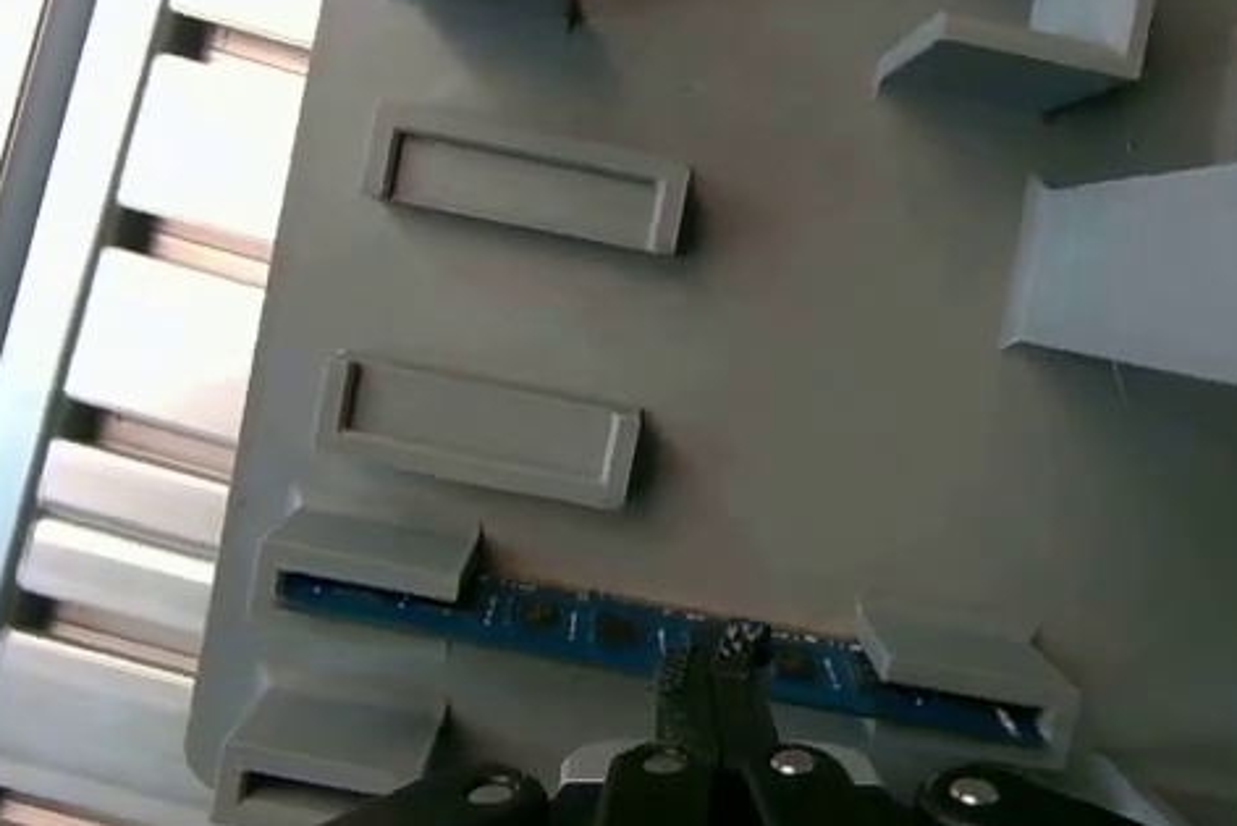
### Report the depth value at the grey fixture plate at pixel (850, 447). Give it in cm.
20.2 cm.

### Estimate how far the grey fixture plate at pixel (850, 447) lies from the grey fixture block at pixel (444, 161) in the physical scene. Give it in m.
0.094 m.

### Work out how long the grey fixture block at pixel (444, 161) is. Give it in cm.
5.8 cm.

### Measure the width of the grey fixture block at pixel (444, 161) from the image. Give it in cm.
1.7 cm.

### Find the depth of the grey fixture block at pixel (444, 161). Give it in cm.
19.0 cm.

